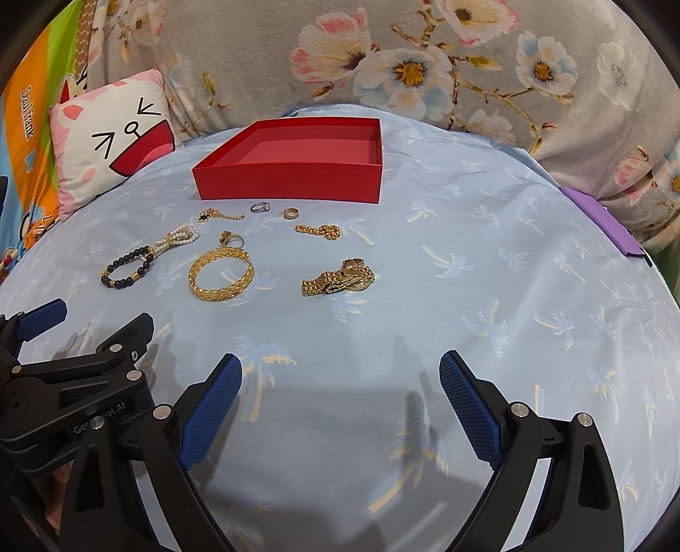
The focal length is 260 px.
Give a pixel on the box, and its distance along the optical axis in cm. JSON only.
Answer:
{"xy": [289, 178], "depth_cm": 28.0}

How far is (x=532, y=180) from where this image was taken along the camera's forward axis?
0.403m

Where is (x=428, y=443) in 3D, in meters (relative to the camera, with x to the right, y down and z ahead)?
(0.045, 0.082, 0.113)

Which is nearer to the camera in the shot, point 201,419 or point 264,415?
point 201,419

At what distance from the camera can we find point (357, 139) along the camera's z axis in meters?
0.445

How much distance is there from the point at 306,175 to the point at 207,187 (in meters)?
0.136

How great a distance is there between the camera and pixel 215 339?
0.515ft

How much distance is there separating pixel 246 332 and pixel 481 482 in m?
0.167

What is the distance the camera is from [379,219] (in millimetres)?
268

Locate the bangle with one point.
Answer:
(221, 274)

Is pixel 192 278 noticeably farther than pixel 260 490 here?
Yes

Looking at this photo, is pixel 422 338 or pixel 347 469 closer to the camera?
pixel 347 469

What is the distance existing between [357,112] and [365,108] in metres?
0.025

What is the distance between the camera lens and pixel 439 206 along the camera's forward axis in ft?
0.985

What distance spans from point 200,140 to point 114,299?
21.45 inches

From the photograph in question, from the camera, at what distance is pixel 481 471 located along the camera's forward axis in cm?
9.7

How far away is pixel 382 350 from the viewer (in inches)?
6.14

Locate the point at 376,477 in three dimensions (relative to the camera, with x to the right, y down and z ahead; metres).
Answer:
(0.017, 0.092, 0.101)

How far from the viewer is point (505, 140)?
1.524ft
